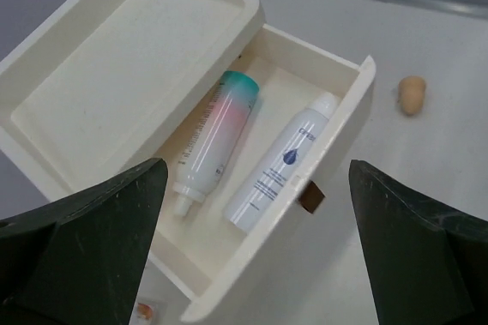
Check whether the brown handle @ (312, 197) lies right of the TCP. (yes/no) yes
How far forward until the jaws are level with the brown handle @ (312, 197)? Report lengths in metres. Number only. 0.07
